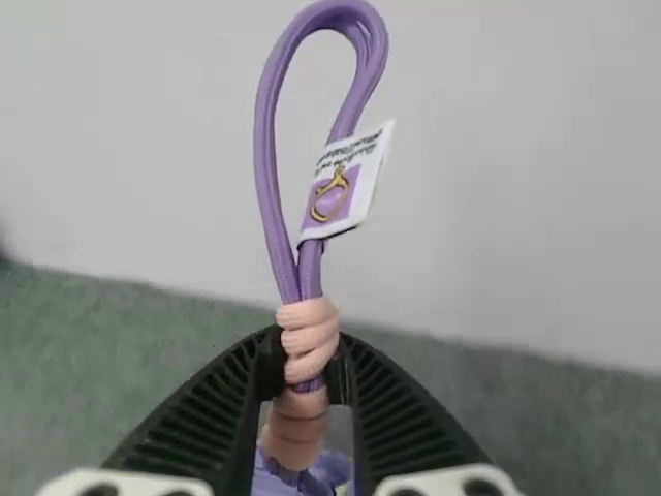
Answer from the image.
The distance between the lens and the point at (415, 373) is 17.6 in.
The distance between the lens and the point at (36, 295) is 20.0 in.
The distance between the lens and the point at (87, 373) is 17.2 in.
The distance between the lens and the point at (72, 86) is 15.2 in.
